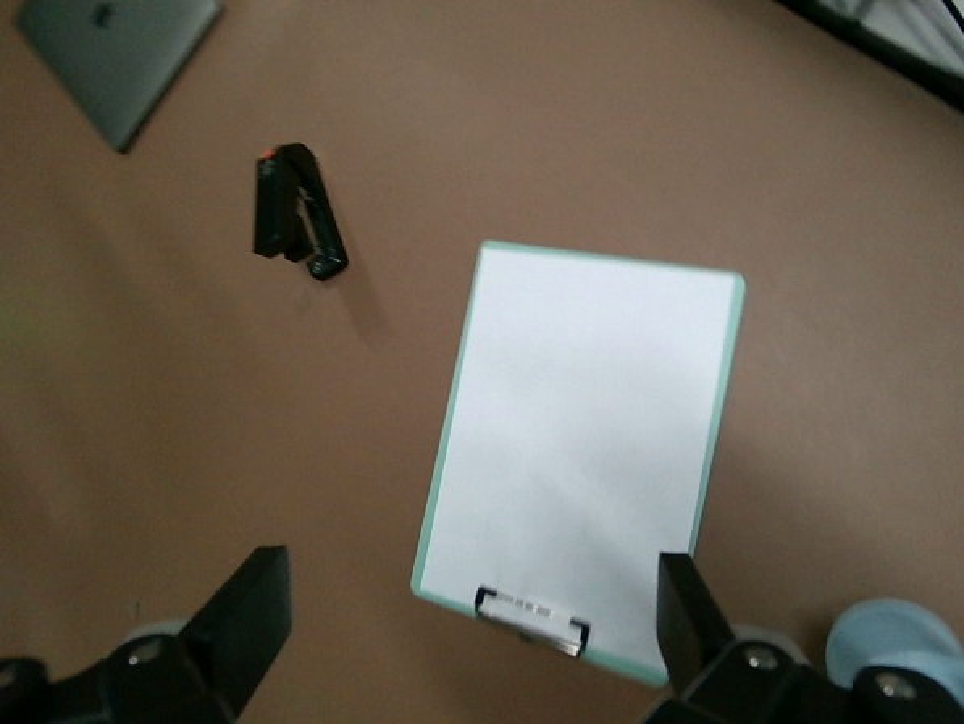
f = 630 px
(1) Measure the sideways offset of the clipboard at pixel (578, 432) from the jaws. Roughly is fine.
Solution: Right 6 cm
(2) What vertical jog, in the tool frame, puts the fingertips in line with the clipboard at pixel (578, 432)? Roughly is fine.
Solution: Down 5 cm
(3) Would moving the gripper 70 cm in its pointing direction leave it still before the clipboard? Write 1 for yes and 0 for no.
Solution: 0
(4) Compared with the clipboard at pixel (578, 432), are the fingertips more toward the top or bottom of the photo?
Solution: Bottom
